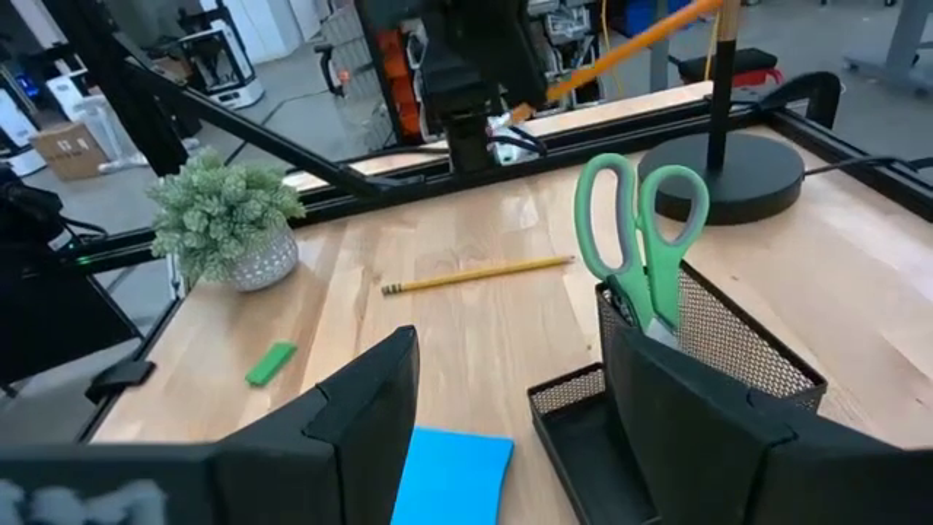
Question: How far do the fingertips need to slide left or right to match up with the scissors (inches)? Number only. Use signs: + is right.
Answer: +3.4

Question: How far do the fingertips need to slide left or right to match up with the organizer @ (x=723, y=337) (inches)? Number only. Count right as positive.
Answer: +4.8

Question: How far do the fingertips need to slide left or right to match up with the thin orange-yellow pencil @ (x=551, y=261) (inches)? Number only. Use signs: + is right.
Answer: +2.7

Question: what is distance of the organizer @ (x=723, y=337) to the camera
(in inches) Number only.
Answer: 9.6

